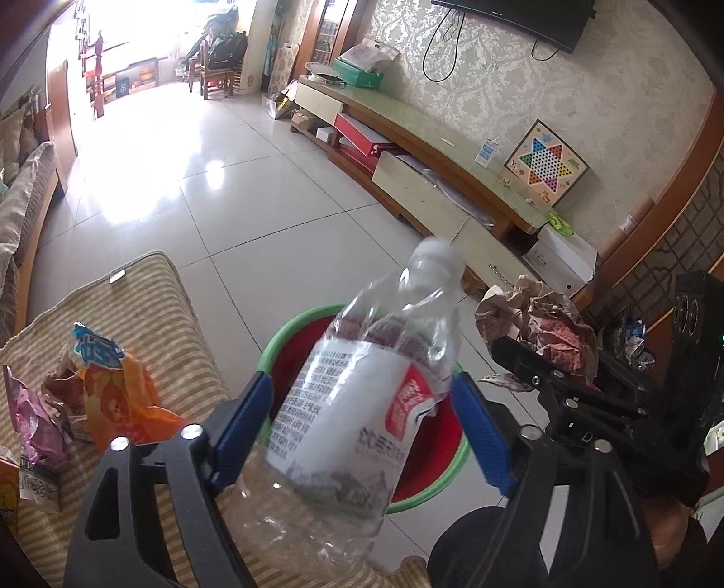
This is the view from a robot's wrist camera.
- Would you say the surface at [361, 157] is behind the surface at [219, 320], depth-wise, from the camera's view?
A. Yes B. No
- A
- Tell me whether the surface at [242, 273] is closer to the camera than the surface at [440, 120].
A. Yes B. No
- A
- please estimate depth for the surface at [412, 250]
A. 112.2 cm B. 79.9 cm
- A
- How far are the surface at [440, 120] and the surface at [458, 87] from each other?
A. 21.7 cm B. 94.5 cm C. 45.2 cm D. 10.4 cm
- A
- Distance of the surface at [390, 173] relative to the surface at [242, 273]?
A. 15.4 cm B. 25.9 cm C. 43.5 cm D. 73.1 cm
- D
